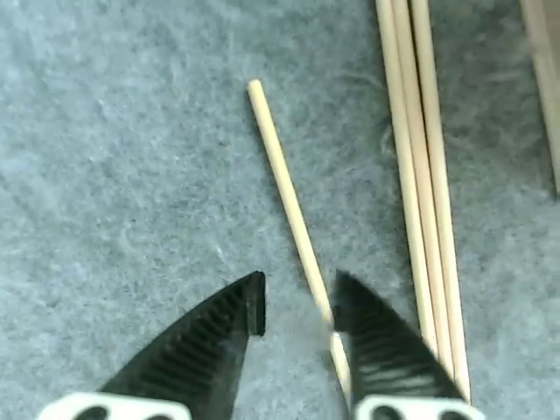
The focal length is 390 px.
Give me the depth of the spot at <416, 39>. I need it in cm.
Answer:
Approx. 15.2 cm.
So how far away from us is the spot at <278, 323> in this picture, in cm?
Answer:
Approx. 16.4 cm.
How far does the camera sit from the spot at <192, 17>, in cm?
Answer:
Approx. 14.7 cm.
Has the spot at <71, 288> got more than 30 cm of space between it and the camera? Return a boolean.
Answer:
False
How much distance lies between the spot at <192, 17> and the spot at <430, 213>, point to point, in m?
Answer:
Approx. 0.119 m.
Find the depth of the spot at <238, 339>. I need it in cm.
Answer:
Approx. 10.4 cm.
